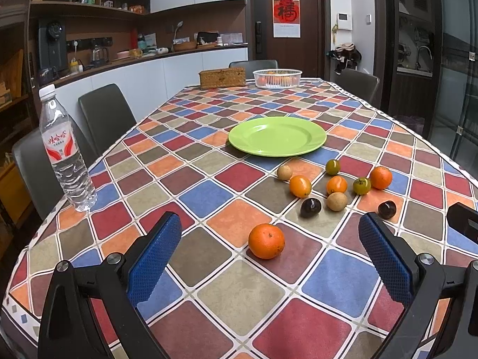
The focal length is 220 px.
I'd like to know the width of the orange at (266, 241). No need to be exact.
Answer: 4 cm.
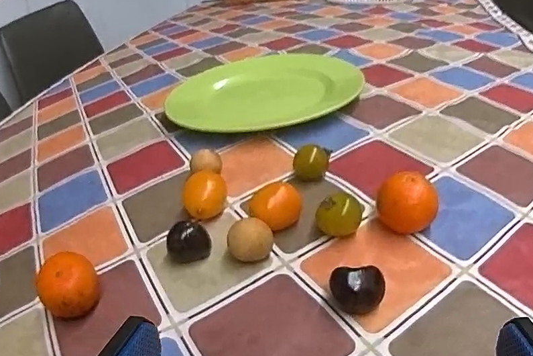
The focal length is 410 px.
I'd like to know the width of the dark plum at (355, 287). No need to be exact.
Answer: 3 cm.
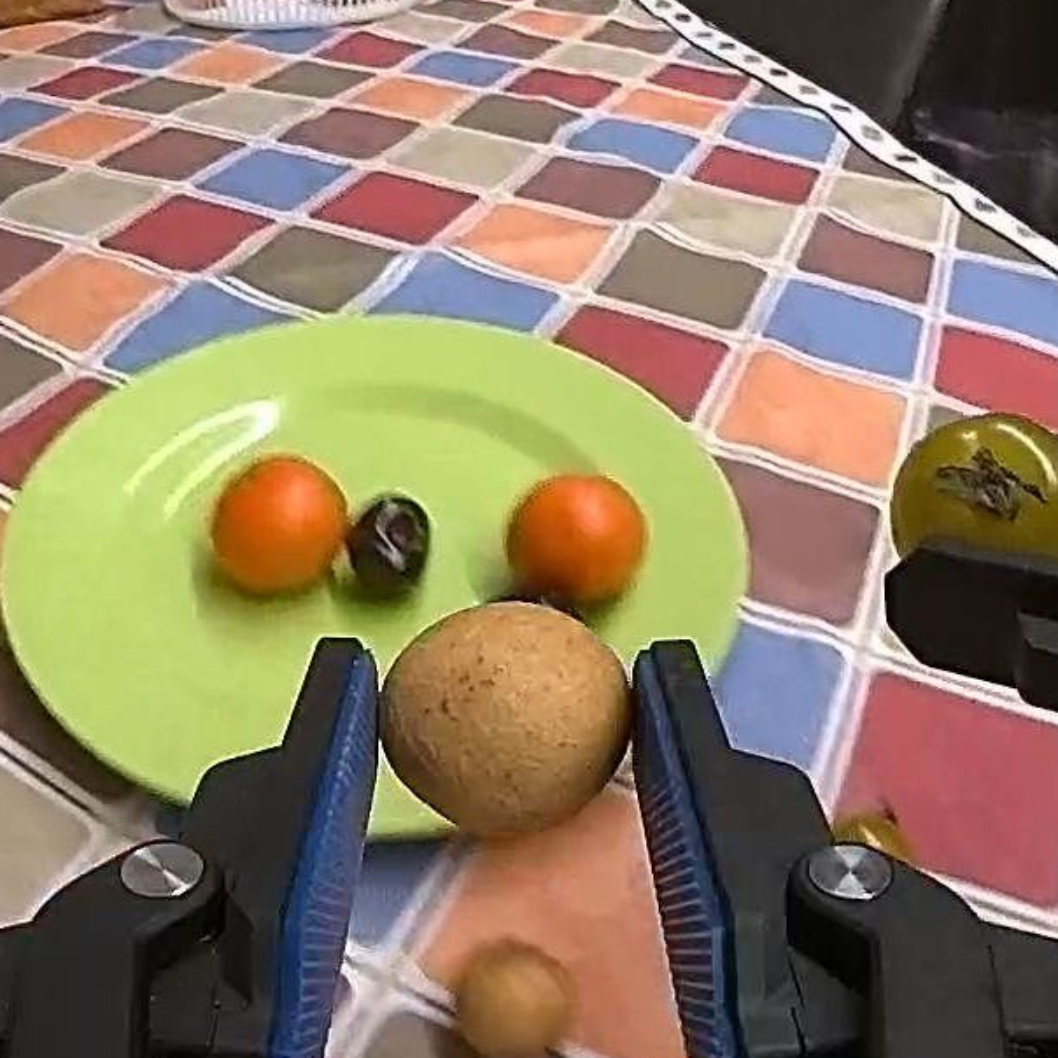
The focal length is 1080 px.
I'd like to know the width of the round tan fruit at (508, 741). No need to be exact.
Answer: 3 cm.
